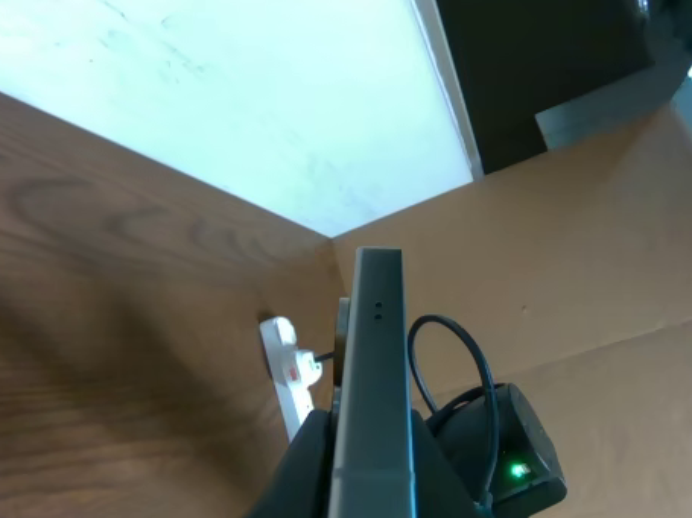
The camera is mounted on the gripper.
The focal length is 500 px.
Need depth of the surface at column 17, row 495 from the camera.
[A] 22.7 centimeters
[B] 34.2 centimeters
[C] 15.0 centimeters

B

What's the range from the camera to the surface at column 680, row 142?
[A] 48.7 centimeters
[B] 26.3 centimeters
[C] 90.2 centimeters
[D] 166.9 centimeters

C

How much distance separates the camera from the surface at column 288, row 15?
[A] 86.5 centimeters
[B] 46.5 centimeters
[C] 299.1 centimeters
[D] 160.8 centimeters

B

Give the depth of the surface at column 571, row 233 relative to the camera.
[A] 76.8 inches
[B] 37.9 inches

B

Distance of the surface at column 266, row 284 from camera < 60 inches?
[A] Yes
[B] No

A

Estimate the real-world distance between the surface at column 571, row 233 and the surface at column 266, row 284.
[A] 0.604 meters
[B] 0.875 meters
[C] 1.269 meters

A

